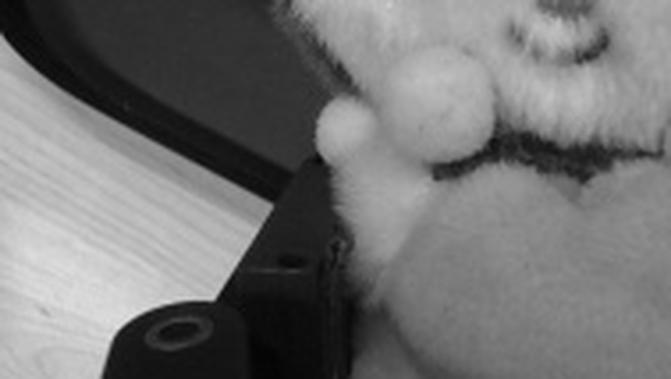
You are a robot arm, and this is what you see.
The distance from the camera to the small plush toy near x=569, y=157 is 2.9 inches.
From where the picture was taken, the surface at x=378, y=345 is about 3.2 inches away.
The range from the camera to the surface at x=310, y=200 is 3.6 inches.
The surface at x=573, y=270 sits 2.6 inches from the camera.
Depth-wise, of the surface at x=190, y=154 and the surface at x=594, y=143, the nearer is the surface at x=594, y=143.
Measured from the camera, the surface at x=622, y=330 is 2.5 inches away.
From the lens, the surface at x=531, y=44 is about 2.8 inches away.
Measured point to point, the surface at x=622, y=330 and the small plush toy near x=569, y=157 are 0.8 inches apart.
